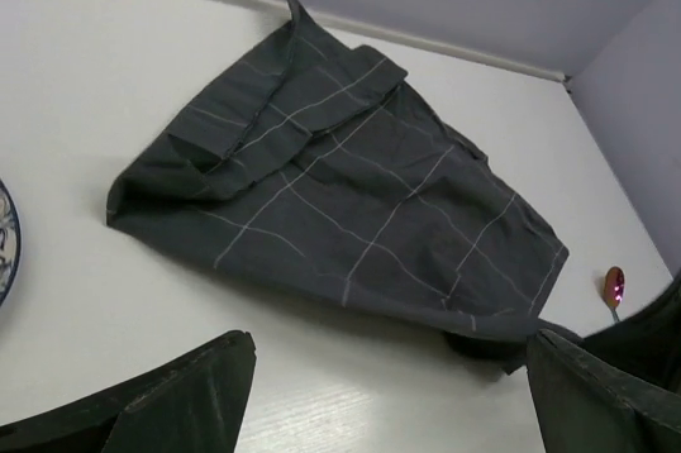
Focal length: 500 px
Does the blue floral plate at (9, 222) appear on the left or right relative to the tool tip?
Left

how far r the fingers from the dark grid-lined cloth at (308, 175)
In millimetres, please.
346 millimetres

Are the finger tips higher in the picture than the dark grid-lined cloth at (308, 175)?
No

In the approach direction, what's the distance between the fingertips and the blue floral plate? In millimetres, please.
143 millimetres

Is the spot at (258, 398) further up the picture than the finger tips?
No

